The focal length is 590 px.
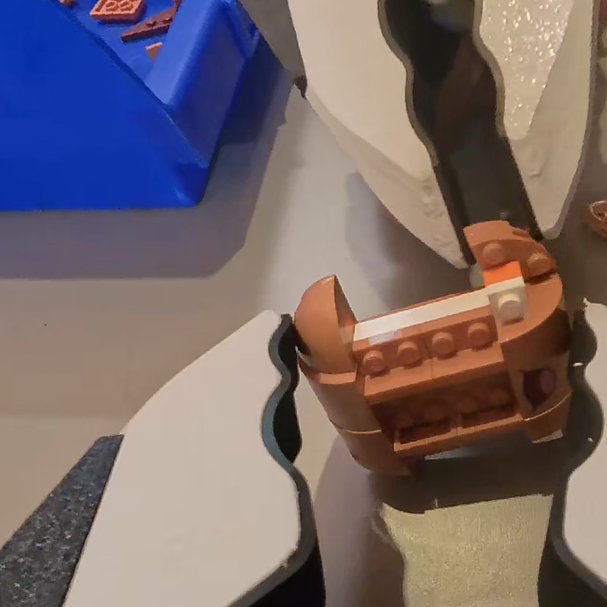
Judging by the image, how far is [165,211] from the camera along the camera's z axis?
0.841ft

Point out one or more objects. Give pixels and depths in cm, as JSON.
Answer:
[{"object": "brown model", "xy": [439, 375], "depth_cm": 12.3}, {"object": "small brick", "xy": [508, 250], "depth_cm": 12.4}]

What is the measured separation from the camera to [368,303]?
0.661 ft

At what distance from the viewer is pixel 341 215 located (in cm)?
22.8

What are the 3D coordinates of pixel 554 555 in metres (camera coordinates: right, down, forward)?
(0.031, 0.031, 0.065)

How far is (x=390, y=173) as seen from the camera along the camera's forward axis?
134 millimetres

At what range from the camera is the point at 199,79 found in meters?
0.219

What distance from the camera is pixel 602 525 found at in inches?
2.61

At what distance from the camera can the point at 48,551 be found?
0.258ft

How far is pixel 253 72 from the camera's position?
293 mm
